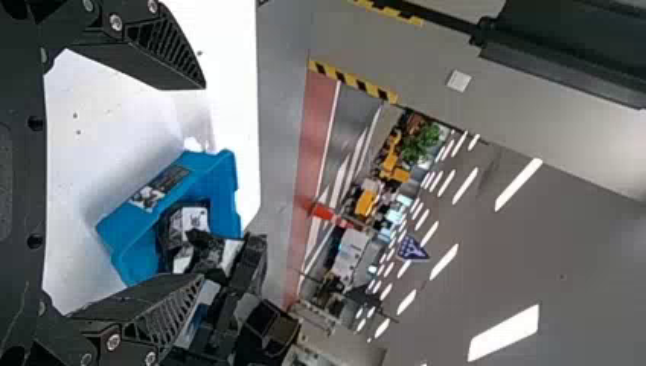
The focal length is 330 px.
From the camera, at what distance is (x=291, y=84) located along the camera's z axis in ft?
8.734

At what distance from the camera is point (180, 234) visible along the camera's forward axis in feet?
1.828

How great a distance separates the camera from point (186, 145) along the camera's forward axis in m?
0.540

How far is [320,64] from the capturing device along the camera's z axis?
2.686 meters

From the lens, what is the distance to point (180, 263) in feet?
1.830

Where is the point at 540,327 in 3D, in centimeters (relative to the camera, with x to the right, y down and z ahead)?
(192.2, 129.1, 289.5)

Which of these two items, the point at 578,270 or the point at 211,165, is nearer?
the point at 211,165

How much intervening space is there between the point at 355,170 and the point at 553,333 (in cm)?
534.3

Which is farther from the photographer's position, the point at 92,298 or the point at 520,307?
the point at 520,307

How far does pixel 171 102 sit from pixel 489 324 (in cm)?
423.5

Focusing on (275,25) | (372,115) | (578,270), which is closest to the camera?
(275,25)

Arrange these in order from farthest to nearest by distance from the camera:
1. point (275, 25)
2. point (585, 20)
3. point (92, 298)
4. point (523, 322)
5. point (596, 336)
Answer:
point (523, 322) → point (596, 336) → point (275, 25) → point (585, 20) → point (92, 298)

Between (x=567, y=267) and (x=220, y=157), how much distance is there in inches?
135.99

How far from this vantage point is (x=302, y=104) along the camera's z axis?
3048mm

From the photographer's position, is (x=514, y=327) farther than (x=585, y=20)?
Yes

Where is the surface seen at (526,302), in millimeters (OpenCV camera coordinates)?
(2013, 1202, 3242)

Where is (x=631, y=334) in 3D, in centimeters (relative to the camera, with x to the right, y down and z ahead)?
(198.0, 98.5, 210.9)

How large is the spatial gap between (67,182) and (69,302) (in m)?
0.196

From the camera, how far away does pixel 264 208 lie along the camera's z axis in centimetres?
344.9

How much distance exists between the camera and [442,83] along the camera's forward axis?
7.650 ft

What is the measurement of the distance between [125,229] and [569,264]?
11.693 ft

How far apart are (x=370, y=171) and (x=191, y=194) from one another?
958.6 cm

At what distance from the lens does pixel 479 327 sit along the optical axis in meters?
3.892
